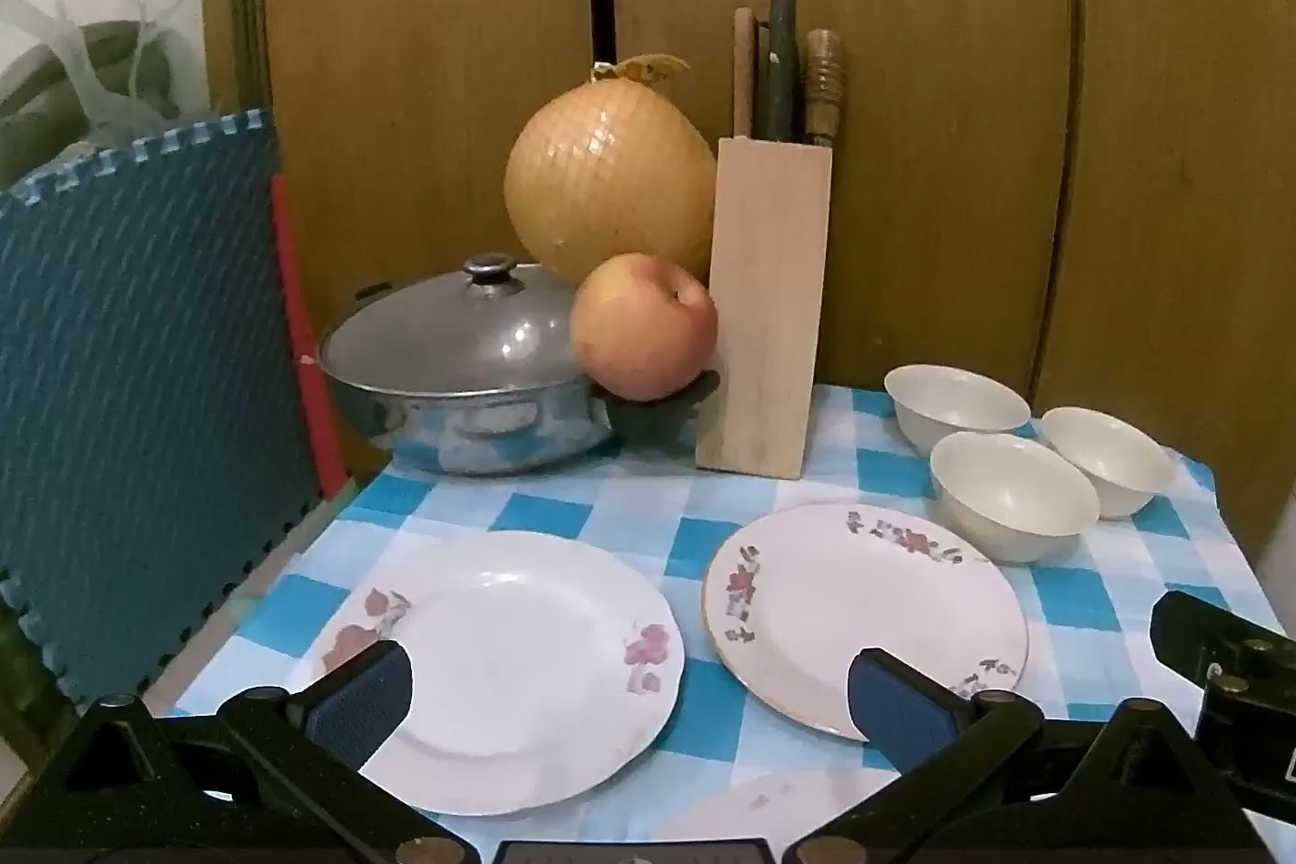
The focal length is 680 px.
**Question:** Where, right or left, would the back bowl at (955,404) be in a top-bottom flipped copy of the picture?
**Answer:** right

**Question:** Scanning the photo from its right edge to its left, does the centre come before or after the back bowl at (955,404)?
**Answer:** after

